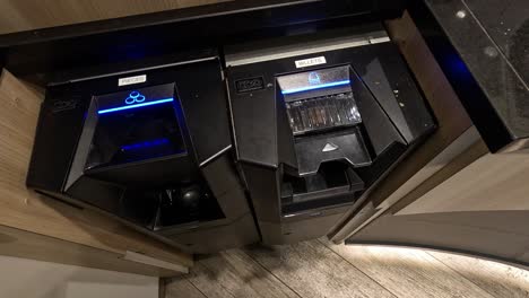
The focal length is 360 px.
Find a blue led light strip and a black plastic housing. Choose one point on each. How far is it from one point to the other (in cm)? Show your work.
Blue led light strip: at (135, 106), depth ≈ 49.2 cm
Black plastic housing: at (147, 154), depth ≈ 51.0 cm
Difference in the image plane ≈ 6.6 cm
Depth difference = 51.0 - 49.2 = 1.8 cm
Straight-line distance = sqrt(difference in the image plane^2 + depth difference^2) = sqrt(6.6^2 + 1.8^2) = 6.8 cm
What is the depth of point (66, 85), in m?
0.503
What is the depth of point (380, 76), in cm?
49.9
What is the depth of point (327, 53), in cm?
51.4
